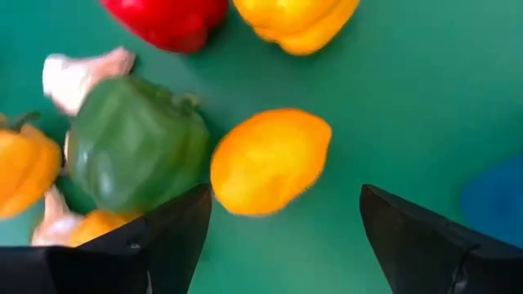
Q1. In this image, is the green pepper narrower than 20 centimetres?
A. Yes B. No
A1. A

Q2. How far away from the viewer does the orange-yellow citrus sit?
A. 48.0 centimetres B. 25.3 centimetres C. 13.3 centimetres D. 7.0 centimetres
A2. C

